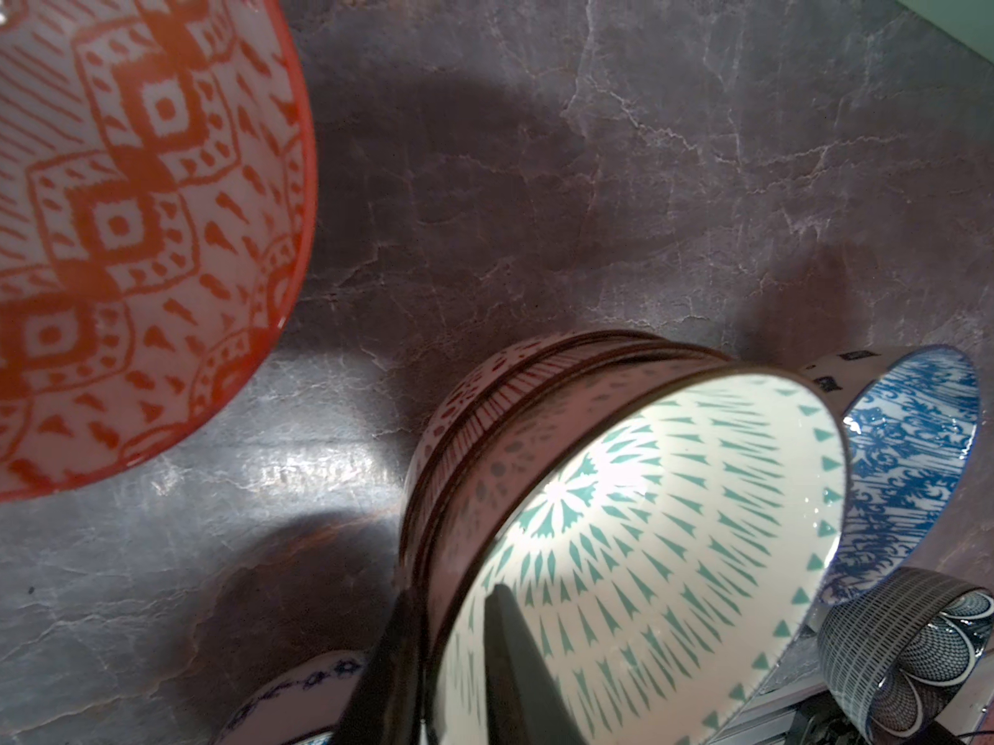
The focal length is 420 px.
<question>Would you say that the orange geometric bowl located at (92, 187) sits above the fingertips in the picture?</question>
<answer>Yes</answer>
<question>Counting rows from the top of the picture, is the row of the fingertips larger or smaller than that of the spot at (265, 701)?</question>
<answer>Smaller</answer>
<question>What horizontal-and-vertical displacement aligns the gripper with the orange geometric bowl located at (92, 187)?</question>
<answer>Left 9.2 centimetres / up 7.9 centimetres</answer>
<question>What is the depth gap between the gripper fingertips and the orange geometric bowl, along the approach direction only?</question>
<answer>5.3 centimetres</answer>
